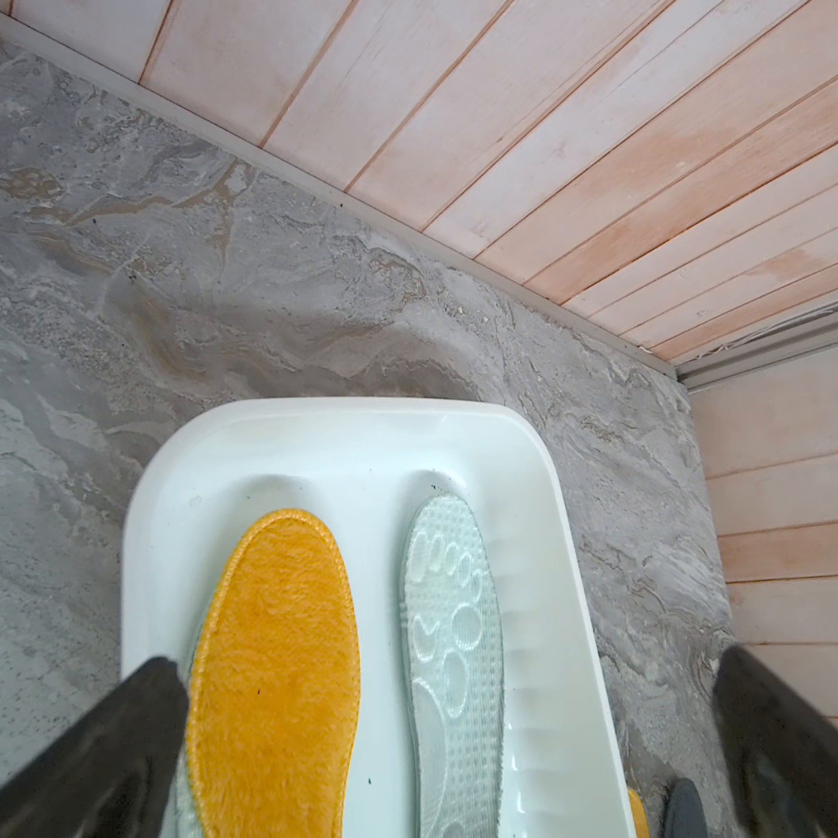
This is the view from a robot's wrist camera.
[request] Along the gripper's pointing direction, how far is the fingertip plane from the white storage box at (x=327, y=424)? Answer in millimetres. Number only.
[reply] 152
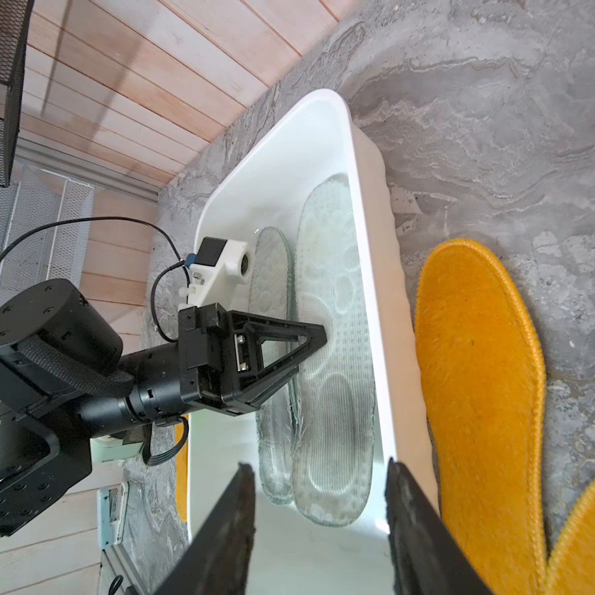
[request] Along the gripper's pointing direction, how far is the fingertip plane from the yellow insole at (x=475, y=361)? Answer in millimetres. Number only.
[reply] 106
